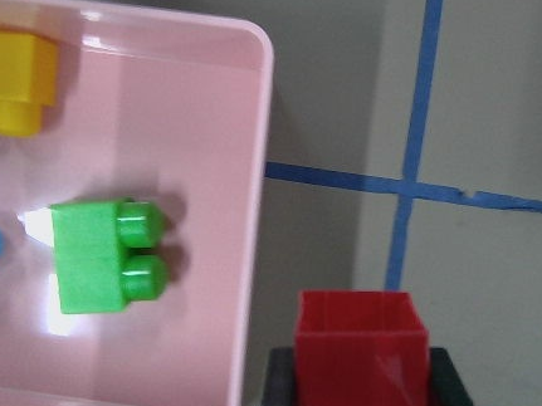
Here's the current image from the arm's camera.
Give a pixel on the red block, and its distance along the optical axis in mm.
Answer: (360, 357), 135 millimetres
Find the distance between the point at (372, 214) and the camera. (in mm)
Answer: 359
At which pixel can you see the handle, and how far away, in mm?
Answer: no handle in view
